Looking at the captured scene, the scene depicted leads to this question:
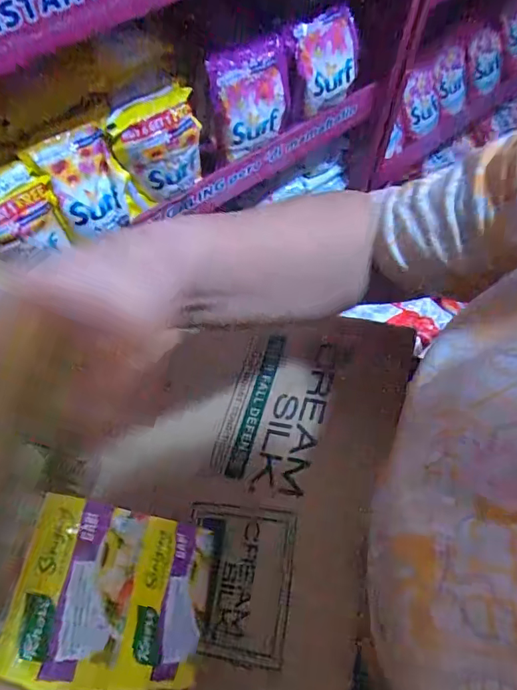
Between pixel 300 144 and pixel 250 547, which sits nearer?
pixel 250 547

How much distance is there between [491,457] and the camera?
0.225m

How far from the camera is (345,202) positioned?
0.332 metres

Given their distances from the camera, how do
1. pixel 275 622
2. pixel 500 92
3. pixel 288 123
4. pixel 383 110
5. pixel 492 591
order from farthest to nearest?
pixel 500 92
pixel 383 110
pixel 288 123
pixel 275 622
pixel 492 591

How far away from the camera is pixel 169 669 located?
0.274 meters

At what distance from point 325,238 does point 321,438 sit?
0.175 m

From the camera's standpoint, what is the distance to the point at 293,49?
0.495 meters

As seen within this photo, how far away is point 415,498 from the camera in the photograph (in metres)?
0.247

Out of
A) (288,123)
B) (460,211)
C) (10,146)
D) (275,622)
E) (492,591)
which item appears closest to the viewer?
(492,591)

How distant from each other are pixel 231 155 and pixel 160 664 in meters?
0.474

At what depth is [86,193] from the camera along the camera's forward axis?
442mm

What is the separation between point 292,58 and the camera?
1.635 feet

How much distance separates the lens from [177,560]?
0.298 metres

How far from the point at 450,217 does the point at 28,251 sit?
1.181 ft

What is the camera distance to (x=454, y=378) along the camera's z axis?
25.8 cm

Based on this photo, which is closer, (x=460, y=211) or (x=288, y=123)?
(x=460, y=211)

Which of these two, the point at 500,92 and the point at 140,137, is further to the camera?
the point at 500,92

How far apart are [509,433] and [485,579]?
0.065 metres

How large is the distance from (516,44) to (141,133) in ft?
2.654

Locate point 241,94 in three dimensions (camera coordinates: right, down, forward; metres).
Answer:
(-0.017, -0.253, 0.481)

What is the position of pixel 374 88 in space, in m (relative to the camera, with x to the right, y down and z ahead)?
(0.148, -0.326, 0.604)

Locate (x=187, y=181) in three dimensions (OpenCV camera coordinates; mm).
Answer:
(-77, -177, 514)

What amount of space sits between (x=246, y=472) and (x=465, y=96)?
80.0 cm
